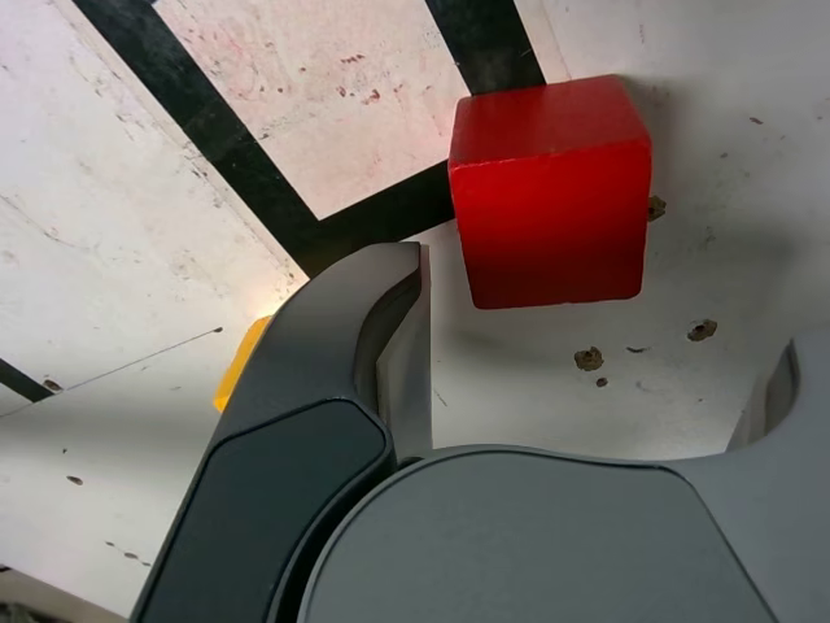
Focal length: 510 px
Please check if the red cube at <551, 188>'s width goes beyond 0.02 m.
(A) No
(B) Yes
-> (B)
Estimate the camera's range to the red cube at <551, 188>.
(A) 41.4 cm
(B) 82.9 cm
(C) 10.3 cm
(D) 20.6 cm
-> (C)
